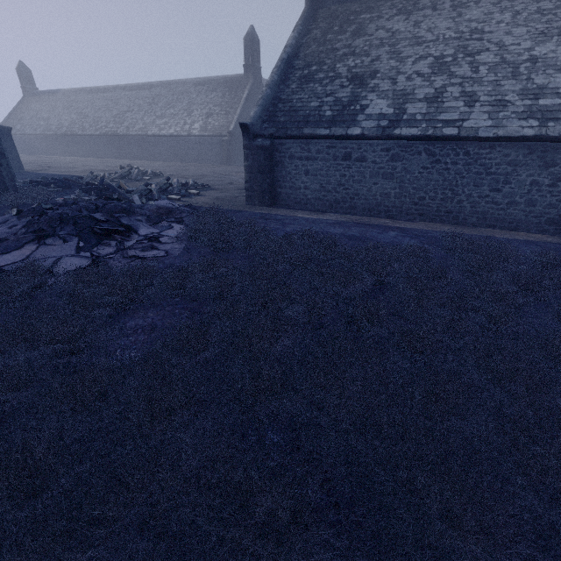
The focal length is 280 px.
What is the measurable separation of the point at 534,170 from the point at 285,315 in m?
9.64

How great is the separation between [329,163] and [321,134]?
1.07 metres

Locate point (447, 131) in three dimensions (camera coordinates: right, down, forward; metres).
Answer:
(5.38, -4.82, 9.04)

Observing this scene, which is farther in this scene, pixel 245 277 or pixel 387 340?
pixel 245 277

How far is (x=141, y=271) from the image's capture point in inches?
216

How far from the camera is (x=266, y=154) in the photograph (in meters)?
11.5

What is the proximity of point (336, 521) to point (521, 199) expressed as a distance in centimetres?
1097

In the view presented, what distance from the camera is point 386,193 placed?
10594 mm

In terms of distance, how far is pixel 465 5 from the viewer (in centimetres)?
1089

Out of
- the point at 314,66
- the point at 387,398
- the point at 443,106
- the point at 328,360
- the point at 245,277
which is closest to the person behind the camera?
the point at 387,398

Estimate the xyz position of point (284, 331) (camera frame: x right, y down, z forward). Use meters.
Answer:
(0.06, 0.74, 4.02)

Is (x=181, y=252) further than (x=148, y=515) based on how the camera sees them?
Yes

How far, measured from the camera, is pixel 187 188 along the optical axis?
50.4 feet

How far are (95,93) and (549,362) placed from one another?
55513 mm

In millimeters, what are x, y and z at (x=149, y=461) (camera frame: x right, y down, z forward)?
(-1113, 1538, 2383)

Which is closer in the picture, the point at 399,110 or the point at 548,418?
the point at 548,418

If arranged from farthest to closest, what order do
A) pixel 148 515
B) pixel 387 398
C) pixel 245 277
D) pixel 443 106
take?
pixel 443 106 > pixel 245 277 > pixel 387 398 > pixel 148 515

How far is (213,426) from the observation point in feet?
8.45

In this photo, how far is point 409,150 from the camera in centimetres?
973

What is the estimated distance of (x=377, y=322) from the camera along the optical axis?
441 centimetres

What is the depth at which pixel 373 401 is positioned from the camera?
9.27ft

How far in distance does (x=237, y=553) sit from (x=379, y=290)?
4.46m

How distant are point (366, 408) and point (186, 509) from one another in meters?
1.69
